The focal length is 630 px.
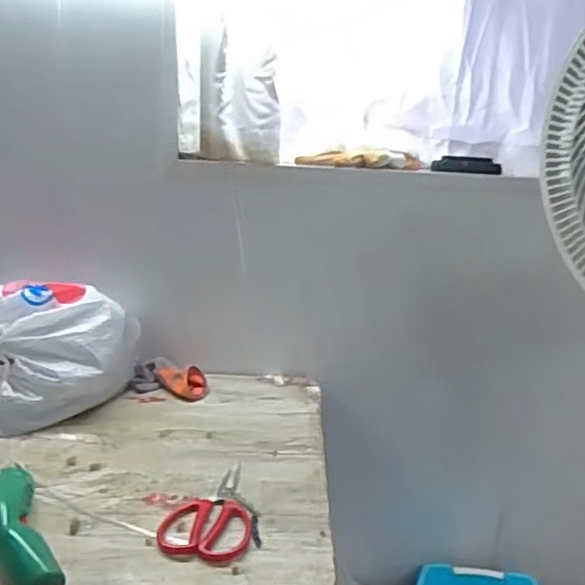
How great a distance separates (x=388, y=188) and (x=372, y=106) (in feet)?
0.493

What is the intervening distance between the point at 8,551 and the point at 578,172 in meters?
0.678

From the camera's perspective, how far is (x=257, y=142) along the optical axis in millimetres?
1052

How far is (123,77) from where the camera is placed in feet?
3.563

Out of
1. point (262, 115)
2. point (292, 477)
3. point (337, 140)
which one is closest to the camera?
point (292, 477)

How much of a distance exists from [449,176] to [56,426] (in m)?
0.737

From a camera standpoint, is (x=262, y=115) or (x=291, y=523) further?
(x=262, y=115)

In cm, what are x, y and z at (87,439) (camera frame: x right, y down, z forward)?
(-29.3, 21.0, 89.4)

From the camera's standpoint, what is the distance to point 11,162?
4.548 feet

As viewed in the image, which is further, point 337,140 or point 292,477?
point 337,140

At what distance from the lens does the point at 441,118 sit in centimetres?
110.1

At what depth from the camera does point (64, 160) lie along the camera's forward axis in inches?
52.41

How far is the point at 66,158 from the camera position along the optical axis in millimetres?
1324

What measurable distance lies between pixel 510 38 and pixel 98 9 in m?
0.675

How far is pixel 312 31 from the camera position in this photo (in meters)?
1.055

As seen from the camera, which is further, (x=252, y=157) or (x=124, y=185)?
(x=124, y=185)

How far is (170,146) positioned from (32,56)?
0.328 meters

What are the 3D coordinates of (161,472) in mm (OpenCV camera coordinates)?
(-169, 233, 809)

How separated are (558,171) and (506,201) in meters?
0.366

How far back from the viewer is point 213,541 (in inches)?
26.37

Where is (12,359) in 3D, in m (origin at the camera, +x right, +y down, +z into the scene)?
(-0.414, 0.100, 0.927)

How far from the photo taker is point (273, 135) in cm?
104.8

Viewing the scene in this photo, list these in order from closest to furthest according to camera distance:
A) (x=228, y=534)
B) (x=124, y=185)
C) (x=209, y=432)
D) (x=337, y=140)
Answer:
1. (x=228, y=534)
2. (x=209, y=432)
3. (x=337, y=140)
4. (x=124, y=185)
